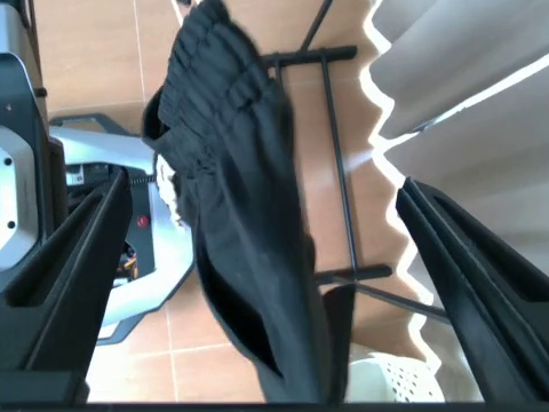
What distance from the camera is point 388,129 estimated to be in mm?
1261

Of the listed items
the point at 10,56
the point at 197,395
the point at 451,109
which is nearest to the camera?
the point at 10,56

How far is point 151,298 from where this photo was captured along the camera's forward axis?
943 millimetres

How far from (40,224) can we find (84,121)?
71.7cm

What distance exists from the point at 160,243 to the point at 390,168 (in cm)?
81.5

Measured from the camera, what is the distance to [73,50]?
1200mm

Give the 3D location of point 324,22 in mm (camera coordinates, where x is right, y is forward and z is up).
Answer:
(175, 1340, 661)

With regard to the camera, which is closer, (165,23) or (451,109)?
(451,109)

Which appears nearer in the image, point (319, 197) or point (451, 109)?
point (451, 109)

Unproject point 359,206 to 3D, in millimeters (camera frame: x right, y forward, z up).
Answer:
(289, 1302, -1)

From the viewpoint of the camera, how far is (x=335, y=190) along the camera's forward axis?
1292mm

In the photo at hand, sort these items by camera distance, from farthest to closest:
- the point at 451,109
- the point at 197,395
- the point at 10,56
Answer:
1. the point at 197,395
2. the point at 451,109
3. the point at 10,56

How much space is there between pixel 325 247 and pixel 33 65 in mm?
1033

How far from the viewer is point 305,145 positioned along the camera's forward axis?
4.221 ft

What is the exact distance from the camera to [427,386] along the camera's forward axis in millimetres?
968

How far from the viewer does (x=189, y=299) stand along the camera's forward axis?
1.20 meters

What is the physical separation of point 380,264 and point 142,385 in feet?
2.92

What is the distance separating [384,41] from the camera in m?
1.34

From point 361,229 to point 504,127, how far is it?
1.870ft

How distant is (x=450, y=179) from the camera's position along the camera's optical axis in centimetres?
105.9

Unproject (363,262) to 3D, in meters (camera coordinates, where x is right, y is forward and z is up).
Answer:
(0.296, 1.284, -0.191)

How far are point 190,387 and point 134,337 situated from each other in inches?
9.71

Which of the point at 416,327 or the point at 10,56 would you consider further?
the point at 416,327
